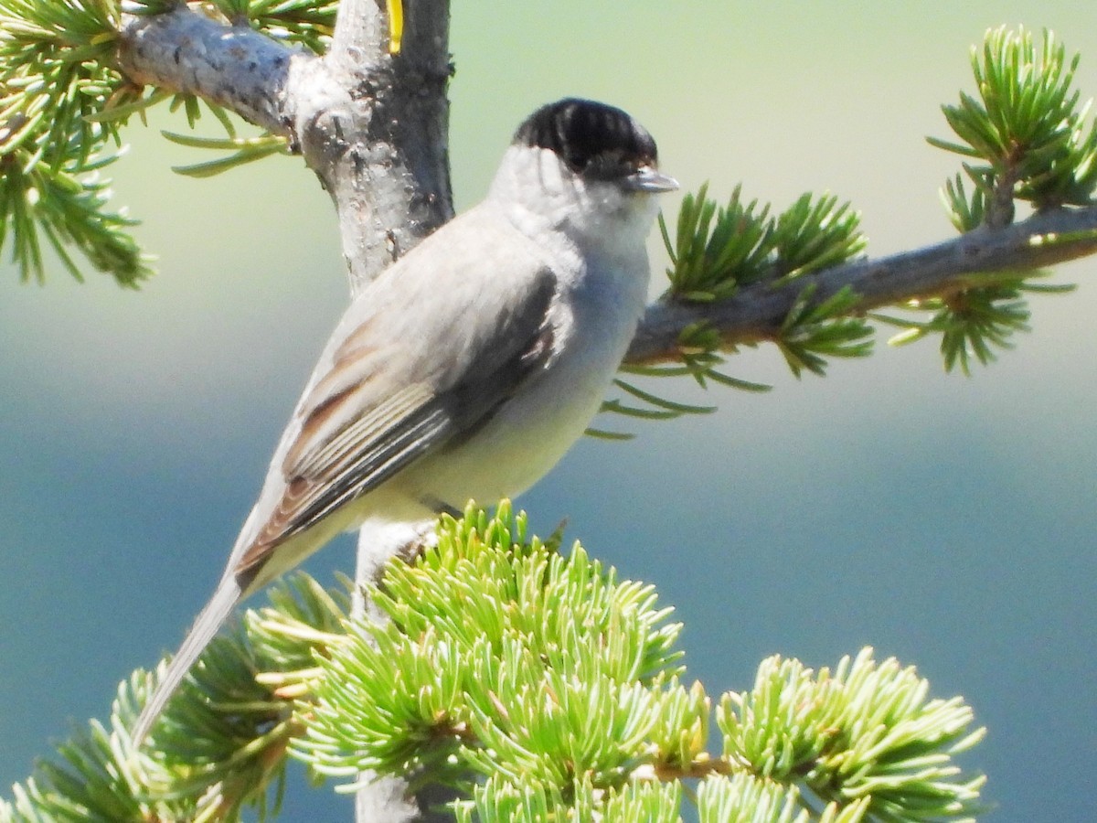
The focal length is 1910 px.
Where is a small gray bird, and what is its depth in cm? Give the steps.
Pixel: (463, 358)
Edges: (133, 735), (652, 143)
Size in the image = √((652 - 133)² + (735 - 143)²) = 787 px
True size ≈ 13.0 cm
Depth = focal length · true size / size in the image = 1910 · 13.0 / 787 = 31.6 cm
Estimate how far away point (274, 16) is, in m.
0.313
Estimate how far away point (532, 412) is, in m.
0.314
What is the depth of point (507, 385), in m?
0.316
